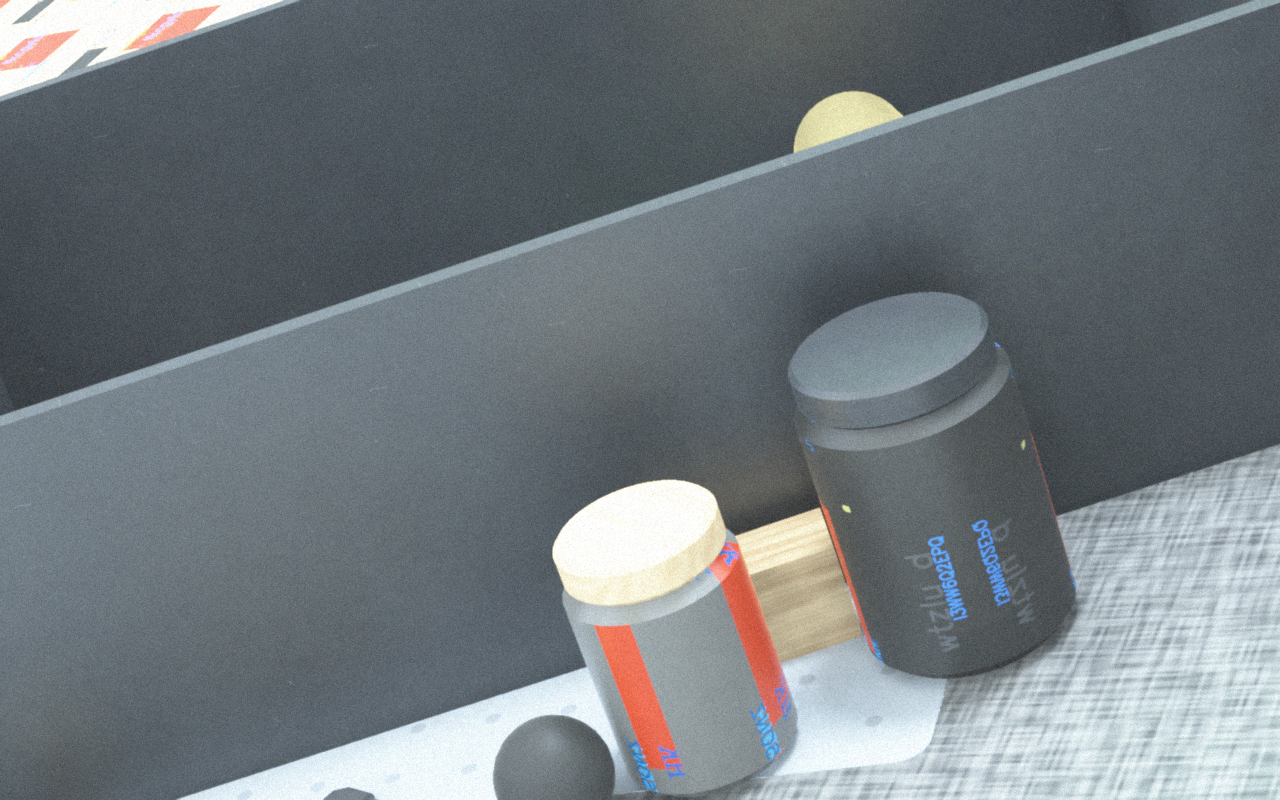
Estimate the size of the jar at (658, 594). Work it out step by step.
Actual size ≈ 11.0 cm
Opposite edges: (619, 490), (732, 787)
Apparent size = √((732 − 619)² + (787 − 490)²) = 318 px
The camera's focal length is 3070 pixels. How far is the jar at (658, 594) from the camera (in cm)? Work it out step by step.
Distance from the camera = focal length × actual size ÷ apparent size = 3070 × 11.0 ÷ 318 = 106.2 cm
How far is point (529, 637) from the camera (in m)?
1.16
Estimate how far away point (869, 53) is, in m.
1.49
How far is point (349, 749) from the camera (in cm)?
117.3
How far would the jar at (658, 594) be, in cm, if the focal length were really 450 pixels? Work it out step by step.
Distance from the camera = focal length × actual size ÷ apparent size = 450 × 11.0 ÷ 318 = 15.6 cm
